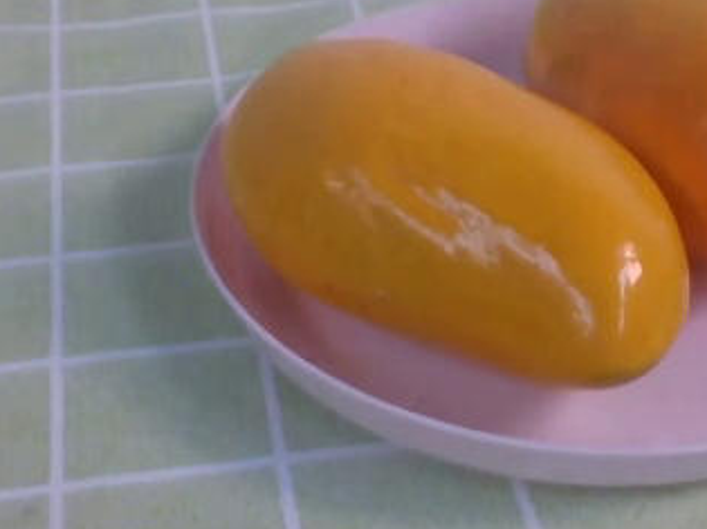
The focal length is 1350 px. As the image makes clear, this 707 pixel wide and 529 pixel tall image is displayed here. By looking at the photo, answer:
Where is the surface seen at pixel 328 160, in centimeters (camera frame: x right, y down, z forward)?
(-0.5, -2.2, 28.1)

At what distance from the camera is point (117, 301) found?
326 mm

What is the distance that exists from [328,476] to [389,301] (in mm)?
39

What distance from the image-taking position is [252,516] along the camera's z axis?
0.893 ft

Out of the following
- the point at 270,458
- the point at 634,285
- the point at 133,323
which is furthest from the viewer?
the point at 133,323

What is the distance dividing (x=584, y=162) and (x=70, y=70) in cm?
19.1

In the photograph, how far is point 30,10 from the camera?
0.438 meters

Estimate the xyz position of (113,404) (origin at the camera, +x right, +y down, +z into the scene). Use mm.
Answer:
(-53, 31, 298)

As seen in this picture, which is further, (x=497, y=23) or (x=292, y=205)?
(x=497, y=23)

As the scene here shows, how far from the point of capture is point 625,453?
0.260m

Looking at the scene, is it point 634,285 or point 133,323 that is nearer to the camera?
point 634,285

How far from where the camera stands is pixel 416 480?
0.279 m

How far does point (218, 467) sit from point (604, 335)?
0.280 ft

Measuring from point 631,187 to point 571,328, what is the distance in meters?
0.035

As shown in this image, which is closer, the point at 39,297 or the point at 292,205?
the point at 292,205

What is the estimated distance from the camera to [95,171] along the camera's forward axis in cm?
36.9

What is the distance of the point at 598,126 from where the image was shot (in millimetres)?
310

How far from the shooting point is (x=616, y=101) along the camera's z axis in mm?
307

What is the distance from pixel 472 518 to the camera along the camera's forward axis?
0.888 feet

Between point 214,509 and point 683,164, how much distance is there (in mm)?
123

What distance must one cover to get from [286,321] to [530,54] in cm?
9.7

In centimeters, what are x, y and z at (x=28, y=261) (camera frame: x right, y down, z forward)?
(-8.2, -0.1, 33.9)

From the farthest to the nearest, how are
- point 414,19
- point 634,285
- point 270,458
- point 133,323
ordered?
point 414,19 > point 133,323 > point 270,458 > point 634,285
